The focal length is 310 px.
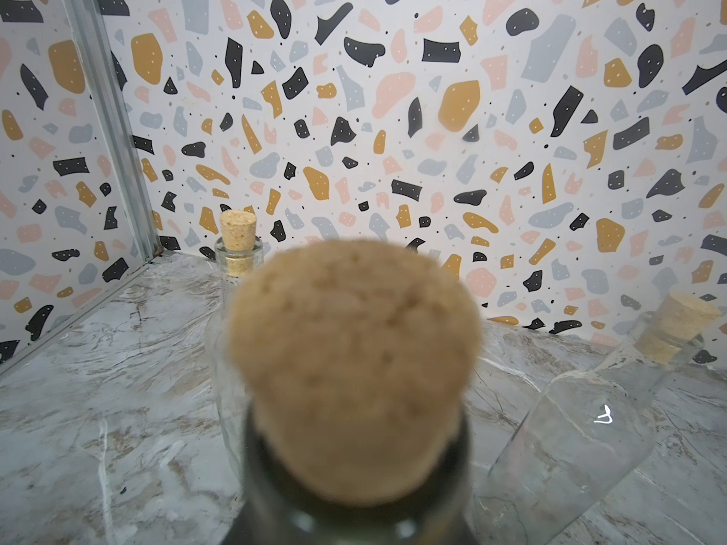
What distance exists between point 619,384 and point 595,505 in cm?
25.6

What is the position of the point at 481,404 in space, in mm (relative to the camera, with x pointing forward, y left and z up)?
(437, -168, -177)

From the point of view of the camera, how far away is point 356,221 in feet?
1.89

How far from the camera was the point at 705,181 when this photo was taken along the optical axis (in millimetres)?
470

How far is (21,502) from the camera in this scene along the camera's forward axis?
0.27 m

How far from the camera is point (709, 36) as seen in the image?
39.9cm

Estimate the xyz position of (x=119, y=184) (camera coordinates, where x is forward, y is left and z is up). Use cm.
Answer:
(56.8, 46.5, 15.7)

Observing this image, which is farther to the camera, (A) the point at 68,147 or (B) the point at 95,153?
(B) the point at 95,153

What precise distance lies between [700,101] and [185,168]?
0.80 metres

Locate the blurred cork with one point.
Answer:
[353, 373]

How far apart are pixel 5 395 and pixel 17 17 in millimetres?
459

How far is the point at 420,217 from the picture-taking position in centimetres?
55.8

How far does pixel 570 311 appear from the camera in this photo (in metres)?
0.59

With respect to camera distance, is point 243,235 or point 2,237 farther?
point 2,237

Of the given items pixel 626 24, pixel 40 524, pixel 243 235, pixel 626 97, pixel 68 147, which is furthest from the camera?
pixel 68 147

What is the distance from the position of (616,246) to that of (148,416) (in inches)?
28.84

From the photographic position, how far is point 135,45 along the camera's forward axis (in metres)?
0.48

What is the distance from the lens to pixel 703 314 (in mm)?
167
